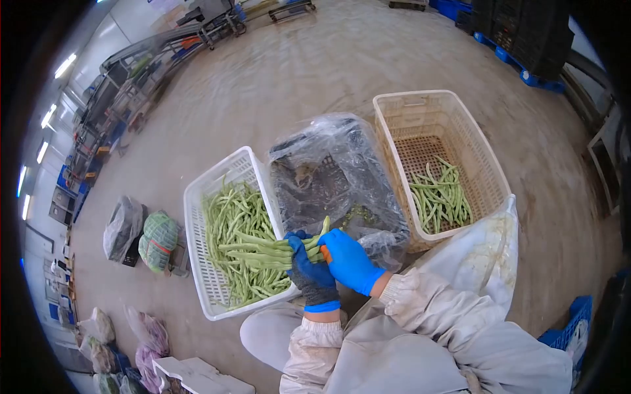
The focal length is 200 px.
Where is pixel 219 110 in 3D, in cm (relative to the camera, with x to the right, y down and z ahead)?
(-104.6, -92.8, 156.9)

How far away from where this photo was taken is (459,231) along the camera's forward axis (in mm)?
481

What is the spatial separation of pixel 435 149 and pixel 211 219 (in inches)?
47.90

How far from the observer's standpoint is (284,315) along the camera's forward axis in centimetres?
42.3

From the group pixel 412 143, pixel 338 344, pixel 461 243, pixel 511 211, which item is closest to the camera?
pixel 338 344

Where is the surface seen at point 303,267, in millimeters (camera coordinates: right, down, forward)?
(-45, 104, 340)

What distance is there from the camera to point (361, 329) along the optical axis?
31.7 cm

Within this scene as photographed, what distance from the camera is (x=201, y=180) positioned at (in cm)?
76.5

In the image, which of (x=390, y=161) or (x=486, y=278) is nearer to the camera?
(x=486, y=278)

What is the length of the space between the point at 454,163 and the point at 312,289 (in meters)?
0.970

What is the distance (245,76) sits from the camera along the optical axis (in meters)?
1.842

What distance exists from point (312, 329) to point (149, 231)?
1191 millimetres

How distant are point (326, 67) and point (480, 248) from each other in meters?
1.811

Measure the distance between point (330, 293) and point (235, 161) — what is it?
2.338ft

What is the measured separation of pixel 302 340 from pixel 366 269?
169 millimetres

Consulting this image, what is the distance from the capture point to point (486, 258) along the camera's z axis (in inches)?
13.47

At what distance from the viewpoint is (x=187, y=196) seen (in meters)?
0.752

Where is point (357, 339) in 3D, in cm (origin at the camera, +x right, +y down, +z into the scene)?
(4.9, 22.6, 29.3)

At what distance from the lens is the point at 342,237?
38.0cm

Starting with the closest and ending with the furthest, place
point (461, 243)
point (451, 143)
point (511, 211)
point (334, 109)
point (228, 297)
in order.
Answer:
point (511, 211), point (461, 243), point (228, 297), point (451, 143), point (334, 109)

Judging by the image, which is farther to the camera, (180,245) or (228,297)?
(180,245)

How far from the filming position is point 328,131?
0.723 metres

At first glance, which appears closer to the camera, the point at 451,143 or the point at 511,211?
the point at 511,211
